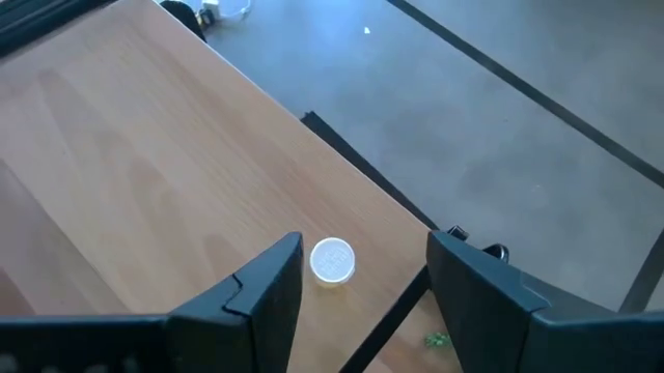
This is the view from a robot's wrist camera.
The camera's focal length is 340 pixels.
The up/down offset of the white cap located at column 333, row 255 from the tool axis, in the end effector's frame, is 5.0 cm down.
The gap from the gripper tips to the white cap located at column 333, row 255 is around 9.1 cm.
